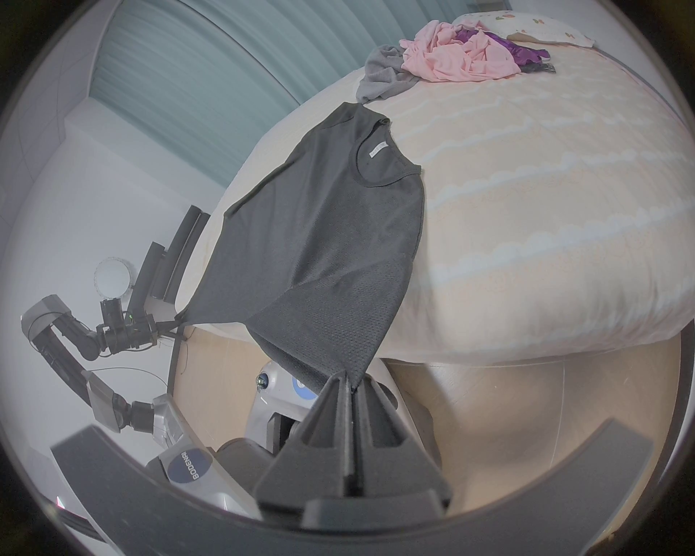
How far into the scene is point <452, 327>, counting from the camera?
I'd estimate 5.2 in.

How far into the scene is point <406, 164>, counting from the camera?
I'd estimate 8.0 in.

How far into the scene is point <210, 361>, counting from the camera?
I'd estimate 47.0 in.

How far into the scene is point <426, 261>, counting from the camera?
I'd estimate 5.9 in.

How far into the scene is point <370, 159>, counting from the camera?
I'd estimate 9.7 in.

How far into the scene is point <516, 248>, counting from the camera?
I'd estimate 4.3 in.

